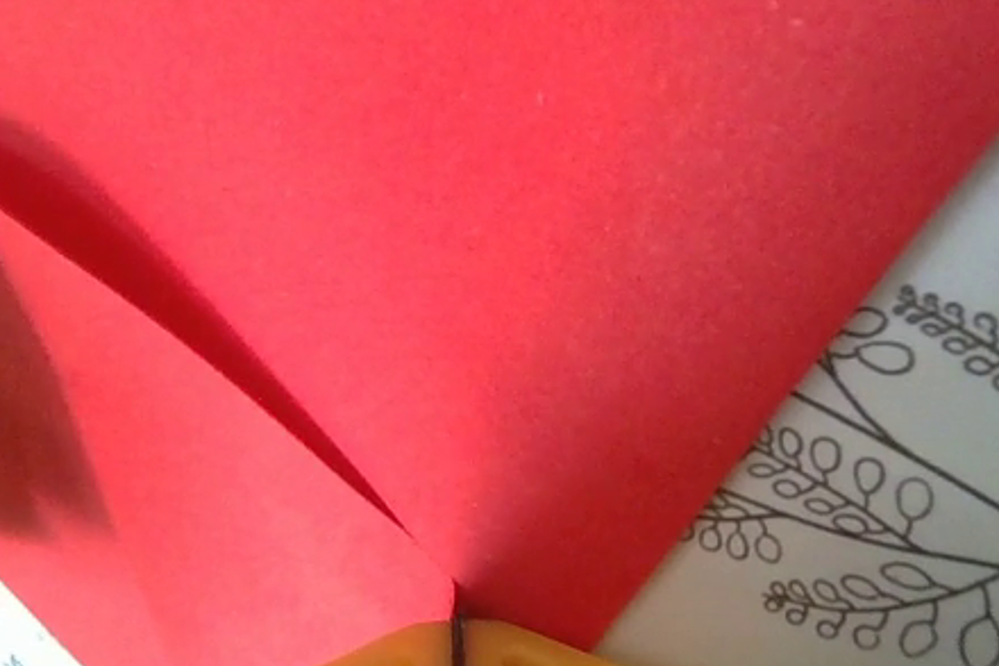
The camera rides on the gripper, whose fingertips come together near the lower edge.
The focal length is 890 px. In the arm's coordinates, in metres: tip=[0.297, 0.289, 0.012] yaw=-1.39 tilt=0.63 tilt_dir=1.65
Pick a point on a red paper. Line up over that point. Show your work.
Red paper: pixel (502, 121)
Going straight down, the gripper lands at: (466, 656)
Error right in the image ~ 0.005 m
Error up in the image ~ 0.056 m
Image right, in the arm's axes = (cos(yaw), sin(yaw)) = (cos(-1.39), sin(-1.39)) = (0.180, -0.984)
Image up, in the arm's axes = (-sin(yaw), cos(yaw)) = (0.984, 0.180)
Move = error right * image right + error up * image up = 0.005 * (0.180, -0.984) + 0.056 * (0.984, 0.180) = (0.056, 0.005) m
New position = tip + move = (0.297, 0.289) + (0.056, 0.005) = (0.353, 0.294) m
Length of the move = sqrt(0.056**2 + 0.005**2) = 0.056 m
Lined up to begin with (within 0.02 m)? 0.056 >= 0.02, so no
